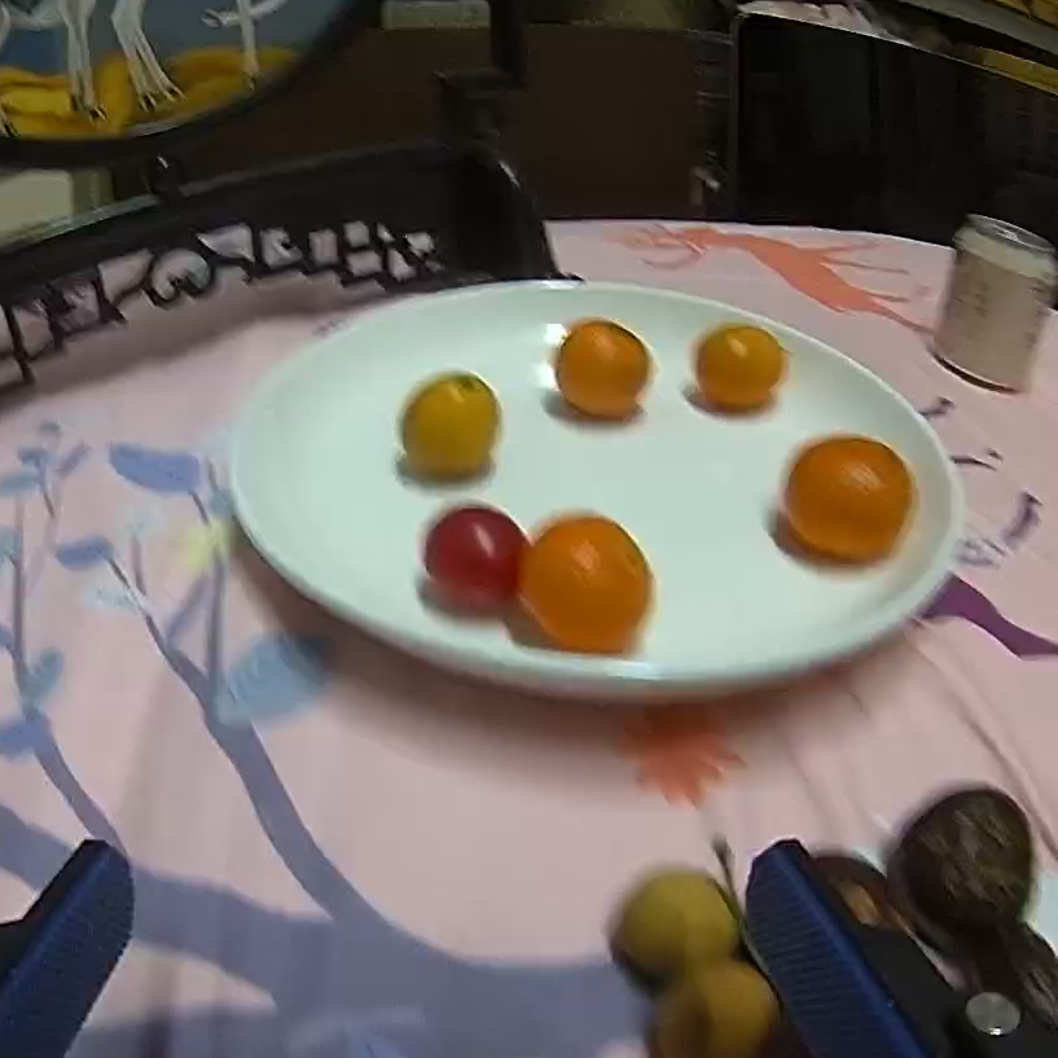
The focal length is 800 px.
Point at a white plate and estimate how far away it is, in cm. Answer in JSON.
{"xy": [324, 504], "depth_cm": 26.8}
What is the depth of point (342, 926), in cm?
16.7
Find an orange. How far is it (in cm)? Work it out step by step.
Position in the image: (583, 592)
Edges: (519, 584), (652, 584)
Size in pixels = 652 - 519 = 133 px
Physical size ≈ 3.5 cm
Distance = focal length × physical size / size in pixels = 800 × 3.5 / 133 = 21.1 cm
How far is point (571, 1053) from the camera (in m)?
0.145
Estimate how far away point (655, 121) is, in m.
0.923
